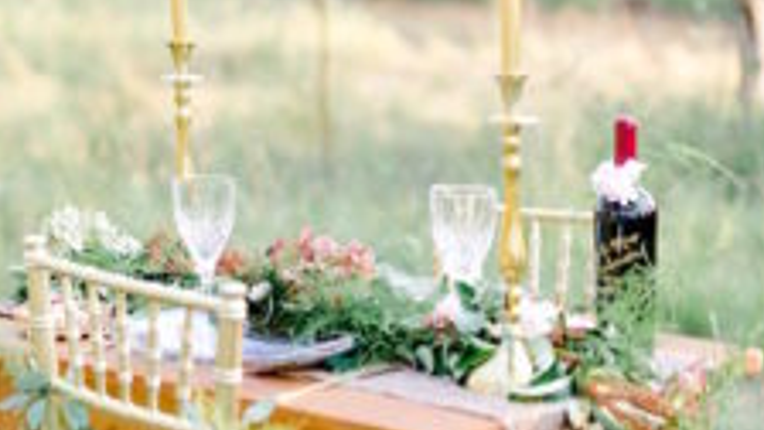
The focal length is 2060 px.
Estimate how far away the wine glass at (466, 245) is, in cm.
268.9
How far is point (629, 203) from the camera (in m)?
2.674
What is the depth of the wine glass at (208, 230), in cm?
281.4
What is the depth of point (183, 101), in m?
3.166
